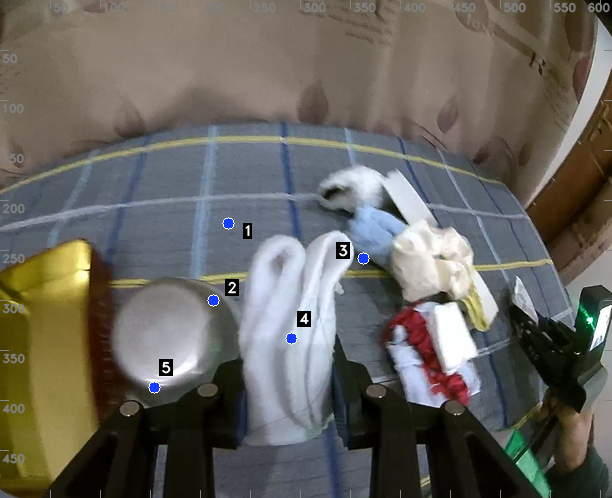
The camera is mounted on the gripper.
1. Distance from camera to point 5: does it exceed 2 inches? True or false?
True.
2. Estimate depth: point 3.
Point 3 sits about 11.0 inches away.
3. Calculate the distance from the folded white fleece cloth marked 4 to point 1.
Around 8.2 inches, point to point.
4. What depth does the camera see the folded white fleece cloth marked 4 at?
3.6 inches or so.
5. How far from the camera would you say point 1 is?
I'd say 10.8 inches.
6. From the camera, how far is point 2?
Estimated at 7.9 inches.
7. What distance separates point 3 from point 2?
Estimated: 6.3 inches.
